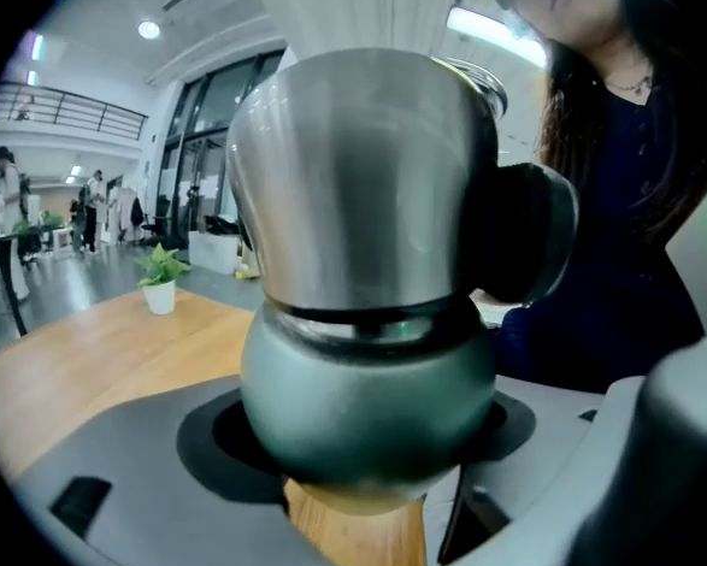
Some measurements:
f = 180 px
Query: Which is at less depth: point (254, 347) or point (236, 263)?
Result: point (254, 347)
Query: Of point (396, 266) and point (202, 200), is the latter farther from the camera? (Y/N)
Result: Y
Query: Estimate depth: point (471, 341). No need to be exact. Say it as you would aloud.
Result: six centimetres
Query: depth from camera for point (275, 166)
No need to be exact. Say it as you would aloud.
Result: four centimetres
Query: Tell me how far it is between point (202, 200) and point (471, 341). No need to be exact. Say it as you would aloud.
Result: four hundred twenty-eight centimetres
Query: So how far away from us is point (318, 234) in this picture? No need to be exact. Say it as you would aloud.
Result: five centimetres
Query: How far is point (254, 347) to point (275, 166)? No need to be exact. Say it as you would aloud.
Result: six centimetres
